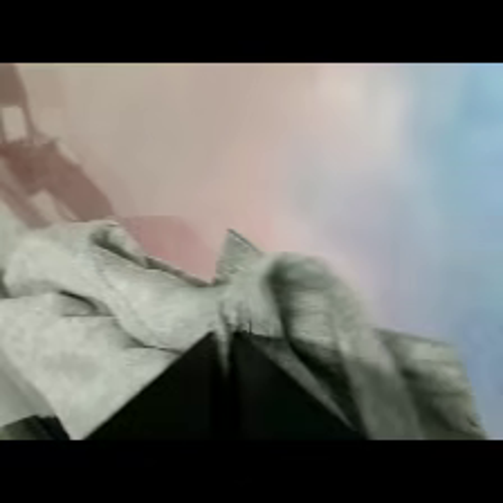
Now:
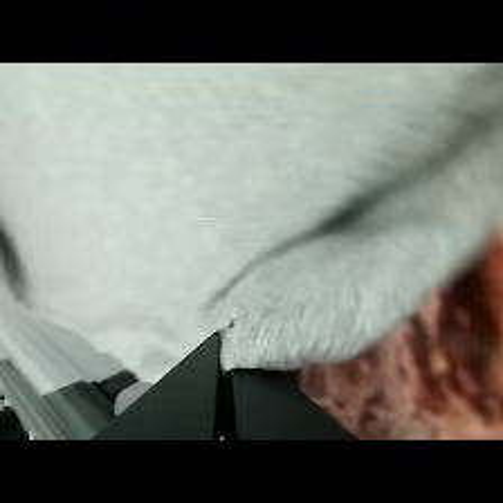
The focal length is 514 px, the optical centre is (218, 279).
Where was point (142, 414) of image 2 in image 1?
on the gripper
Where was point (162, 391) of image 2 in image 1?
on the gripper
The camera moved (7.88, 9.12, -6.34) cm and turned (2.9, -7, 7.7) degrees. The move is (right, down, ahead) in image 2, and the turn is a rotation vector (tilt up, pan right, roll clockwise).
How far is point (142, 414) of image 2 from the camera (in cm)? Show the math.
In image 1: it moves with the camera, so can't triangulate
Depth ≈ 11.2 cm
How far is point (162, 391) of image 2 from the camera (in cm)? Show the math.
In image 1: it moves with the camera, so can't triangulate
Depth ≈ 12.3 cm
